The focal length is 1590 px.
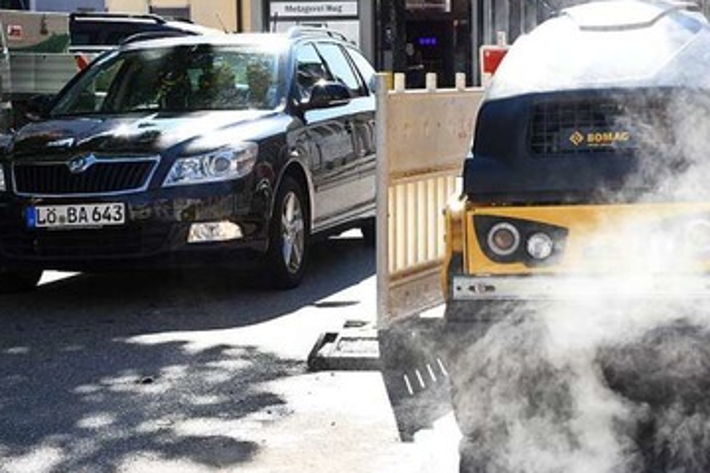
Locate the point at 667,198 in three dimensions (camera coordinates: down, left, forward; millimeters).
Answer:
(-130, -1051, 5353)

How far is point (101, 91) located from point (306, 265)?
187cm

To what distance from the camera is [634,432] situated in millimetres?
5624

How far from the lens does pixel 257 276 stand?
33.1 feet

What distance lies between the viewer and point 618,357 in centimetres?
549

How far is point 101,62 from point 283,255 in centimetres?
214

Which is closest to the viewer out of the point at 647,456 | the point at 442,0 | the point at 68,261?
the point at 647,456

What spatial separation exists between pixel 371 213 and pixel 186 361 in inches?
168

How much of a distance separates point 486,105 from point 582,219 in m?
0.59

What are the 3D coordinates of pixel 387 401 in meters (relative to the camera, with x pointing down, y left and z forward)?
(0.69, -0.14, 6.68)

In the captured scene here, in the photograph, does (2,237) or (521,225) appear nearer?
(521,225)

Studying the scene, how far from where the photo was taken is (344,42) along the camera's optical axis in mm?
12136

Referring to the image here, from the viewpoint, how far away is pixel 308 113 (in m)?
10.4

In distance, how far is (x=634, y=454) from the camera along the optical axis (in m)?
5.39

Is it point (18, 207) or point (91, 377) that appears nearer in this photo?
point (91, 377)

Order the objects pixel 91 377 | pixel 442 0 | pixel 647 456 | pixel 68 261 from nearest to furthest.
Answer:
pixel 647 456 → pixel 91 377 → pixel 68 261 → pixel 442 0

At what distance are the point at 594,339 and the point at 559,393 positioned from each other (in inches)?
11.6

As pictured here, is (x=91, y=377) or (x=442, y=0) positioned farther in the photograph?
(x=442, y=0)

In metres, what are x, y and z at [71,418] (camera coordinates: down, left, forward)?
(0.73, 1.13, 6.37)

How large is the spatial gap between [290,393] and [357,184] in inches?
178

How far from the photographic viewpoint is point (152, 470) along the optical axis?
5554 millimetres

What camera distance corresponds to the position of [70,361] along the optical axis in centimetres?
764

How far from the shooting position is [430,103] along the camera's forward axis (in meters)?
7.87
